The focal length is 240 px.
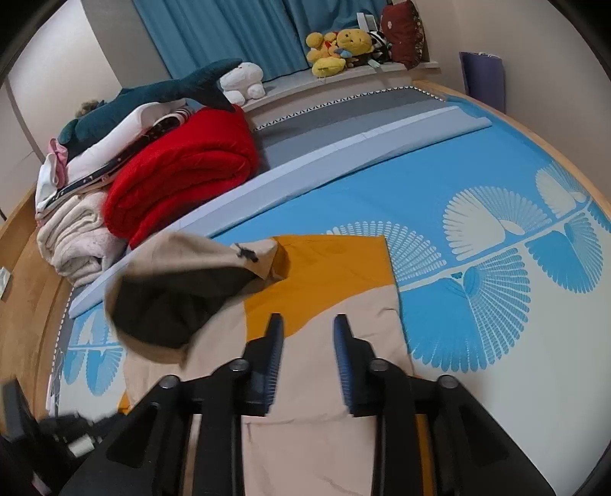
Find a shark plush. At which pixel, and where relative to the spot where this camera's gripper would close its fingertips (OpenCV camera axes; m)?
(152, 95), offset (-0.532, -0.594, 0.402)

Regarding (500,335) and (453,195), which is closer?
(500,335)

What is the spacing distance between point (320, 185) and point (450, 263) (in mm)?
348

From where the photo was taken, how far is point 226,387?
0.07 metres

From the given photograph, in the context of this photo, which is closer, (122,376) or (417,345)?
(417,345)

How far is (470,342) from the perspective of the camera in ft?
0.81

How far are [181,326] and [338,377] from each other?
0.27 m

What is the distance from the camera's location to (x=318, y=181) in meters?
0.55

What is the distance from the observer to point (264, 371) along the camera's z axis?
3.11 inches

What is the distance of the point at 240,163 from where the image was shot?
1.947ft

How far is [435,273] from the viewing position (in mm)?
326

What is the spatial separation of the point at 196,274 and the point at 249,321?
0.368ft

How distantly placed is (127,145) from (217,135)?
1.097 feet

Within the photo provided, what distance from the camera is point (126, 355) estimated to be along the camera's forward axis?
0.43 meters

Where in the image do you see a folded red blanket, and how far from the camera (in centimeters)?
(183, 175), 57.2 centimeters

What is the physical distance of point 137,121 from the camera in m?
0.48

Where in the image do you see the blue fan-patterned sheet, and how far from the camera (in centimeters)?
(477,183), 39.9 centimeters

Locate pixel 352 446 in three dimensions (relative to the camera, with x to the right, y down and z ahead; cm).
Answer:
(5.5, 23.0, 21.6)

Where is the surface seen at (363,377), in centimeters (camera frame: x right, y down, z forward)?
(2.0, 4.3, 7.6)
